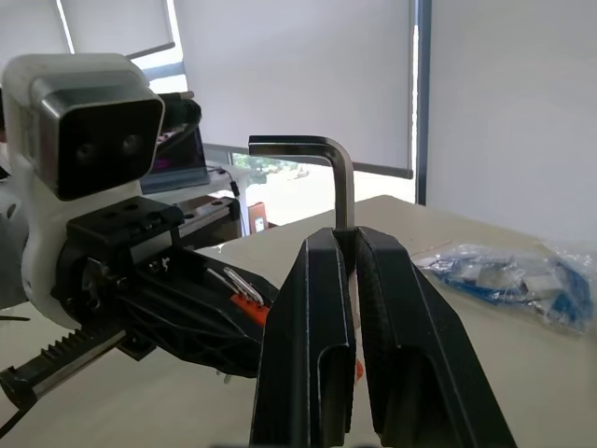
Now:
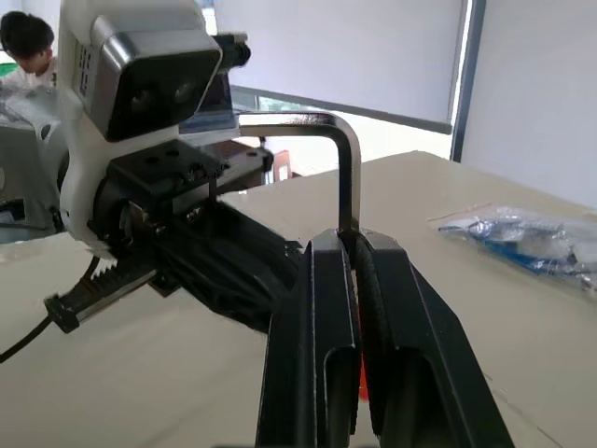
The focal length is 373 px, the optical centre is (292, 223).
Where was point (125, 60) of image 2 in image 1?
moved
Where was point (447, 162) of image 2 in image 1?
[413, 205]
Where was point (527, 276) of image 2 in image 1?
[486, 308]
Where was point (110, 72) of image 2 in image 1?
moved
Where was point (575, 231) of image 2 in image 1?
[524, 262]
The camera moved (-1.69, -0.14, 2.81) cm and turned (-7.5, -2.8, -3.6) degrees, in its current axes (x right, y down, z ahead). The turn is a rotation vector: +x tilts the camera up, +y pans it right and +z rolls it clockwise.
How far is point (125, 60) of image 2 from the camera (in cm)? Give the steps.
Match in image 1: it moved, so can't triangulate
Estimated depth ≈ 10.6 cm
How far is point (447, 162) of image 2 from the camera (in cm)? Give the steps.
Match in image 1: (413, 205)
Lens distortion: small
Without the rotation = (413, 205) rotated by (7.5, 2.8, 3.6) degrees = (438, 163)
Shift in x = 438 − 447 = -9 px, too small to triangulate
Estimated depth ≈ 78.5 cm
